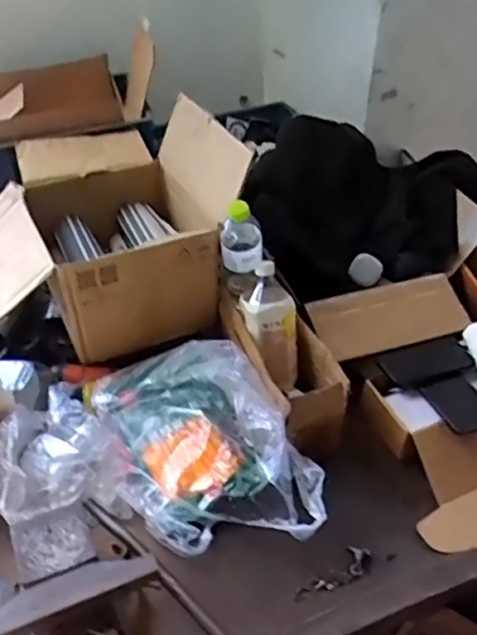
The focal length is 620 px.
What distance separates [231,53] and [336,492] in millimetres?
1372

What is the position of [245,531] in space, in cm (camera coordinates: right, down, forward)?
(1.0, 31.2, 87.9)

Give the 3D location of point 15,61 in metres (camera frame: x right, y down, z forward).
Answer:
(-0.532, -0.607, 1.513)

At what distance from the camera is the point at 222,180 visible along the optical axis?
1039 millimetres

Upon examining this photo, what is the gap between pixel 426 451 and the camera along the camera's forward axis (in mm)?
953

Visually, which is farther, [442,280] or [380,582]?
[442,280]

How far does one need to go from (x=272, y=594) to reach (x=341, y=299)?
0.527m

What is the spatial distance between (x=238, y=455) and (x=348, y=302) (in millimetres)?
370

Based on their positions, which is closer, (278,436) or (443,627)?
(278,436)

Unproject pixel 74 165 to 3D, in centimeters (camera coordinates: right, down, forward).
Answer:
(-31.8, -29.2, 121.4)

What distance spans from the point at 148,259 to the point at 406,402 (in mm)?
477

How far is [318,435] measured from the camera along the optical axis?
939 millimetres

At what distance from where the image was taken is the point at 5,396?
1.006 meters

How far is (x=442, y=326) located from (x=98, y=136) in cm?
76.5

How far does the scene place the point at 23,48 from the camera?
4.916 feet

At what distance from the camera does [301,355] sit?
3.447 ft

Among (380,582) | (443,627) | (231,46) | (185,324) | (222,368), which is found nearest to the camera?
(380,582)

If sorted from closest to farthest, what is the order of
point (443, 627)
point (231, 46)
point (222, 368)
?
point (222, 368)
point (443, 627)
point (231, 46)

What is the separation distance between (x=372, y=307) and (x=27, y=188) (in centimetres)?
67.0

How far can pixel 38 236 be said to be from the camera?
96.9cm

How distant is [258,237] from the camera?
1013mm

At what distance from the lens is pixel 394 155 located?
5.353 feet

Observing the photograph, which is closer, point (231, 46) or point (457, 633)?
point (457, 633)
